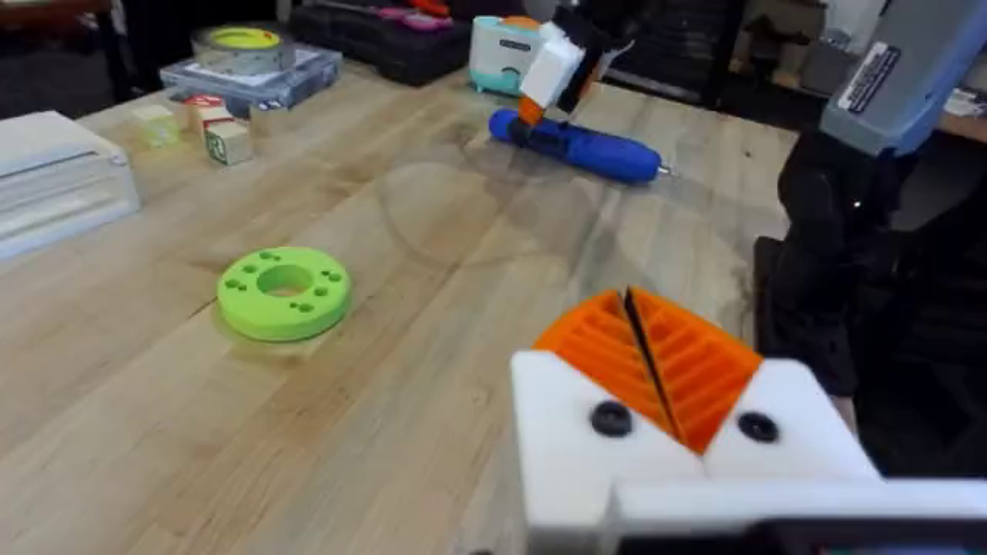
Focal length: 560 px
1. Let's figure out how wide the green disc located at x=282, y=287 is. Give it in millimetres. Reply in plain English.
Edge to edge, the green disc located at x=282, y=287 spans 86 millimetres.
